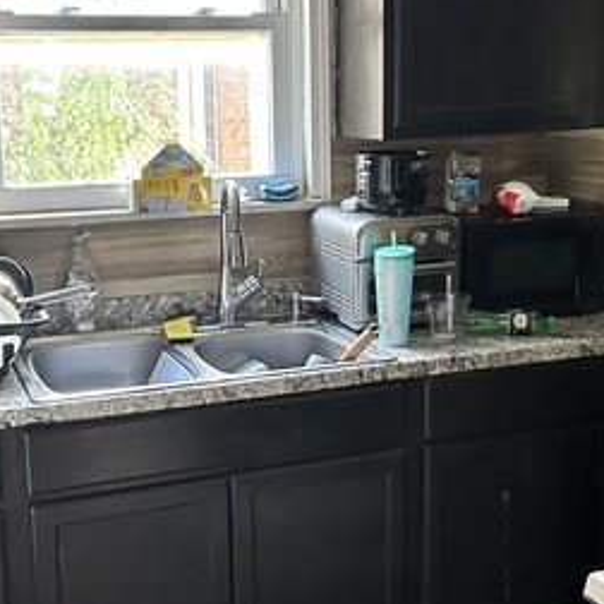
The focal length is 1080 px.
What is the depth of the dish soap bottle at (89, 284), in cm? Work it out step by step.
Opposite edges: (81, 228), (84, 331)
True span ≈ 26.0 cm
Span in the image = √((84 − 81)² + (331 − 228)²) = 103 px
Distance from the camera = focal length × true span ÷ span in the image = 1080 × 26.0 ÷ 103 = 272.6 cm
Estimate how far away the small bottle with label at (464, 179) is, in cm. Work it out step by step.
Opposite edges: (463, 152), (461, 214)
True span ≈ 16.2 cm
Span in the image = √((463 − 461)² + (214 − 152)²) = 62 px
Distance from the camera = focal length × true span ÷ span in the image = 1080 × 16.2 ÷ 62 = 282.2 cm
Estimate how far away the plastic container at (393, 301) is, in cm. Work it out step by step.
Opposite edges: (393, 241), (393, 348)
True span ≈ 25.0 cm
Span in the image = 348 − 241 = 107 px
Distance from the camera = focal length × true span ÷ span in the image = 1080 × 25.0 ÷ 107 = 252.3 cm
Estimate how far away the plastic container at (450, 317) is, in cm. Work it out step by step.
Opposite edges: (447, 293), (447, 341)
True span ≈ 11.6 cm
Span in the image = 341 − 293 = 48 px
Distance from the camera = focal length × true span ÷ span in the image = 1080 × 11.6 ÷ 48 = 261.0 cm
